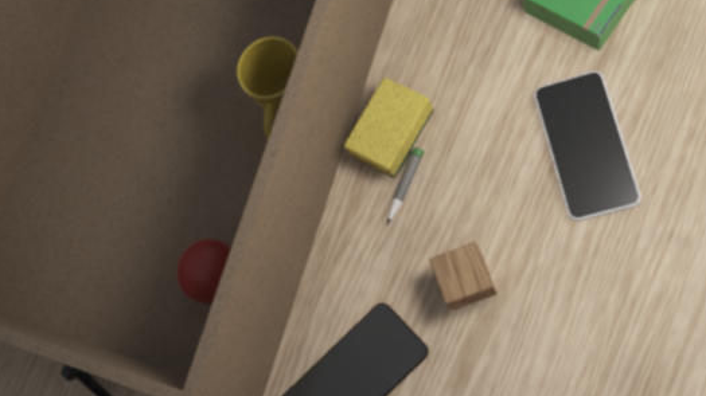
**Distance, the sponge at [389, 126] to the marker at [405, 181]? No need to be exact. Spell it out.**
six centimetres

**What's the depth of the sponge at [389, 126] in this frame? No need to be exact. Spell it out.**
ninety-six centimetres

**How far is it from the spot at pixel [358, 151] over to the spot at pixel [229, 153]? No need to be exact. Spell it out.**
sixteen centimetres

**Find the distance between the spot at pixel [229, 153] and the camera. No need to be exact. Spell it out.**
one hundred three centimetres

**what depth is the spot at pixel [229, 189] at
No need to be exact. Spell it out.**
one hundred two centimetres

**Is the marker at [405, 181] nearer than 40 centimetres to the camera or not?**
no

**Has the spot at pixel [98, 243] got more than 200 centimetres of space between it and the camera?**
no

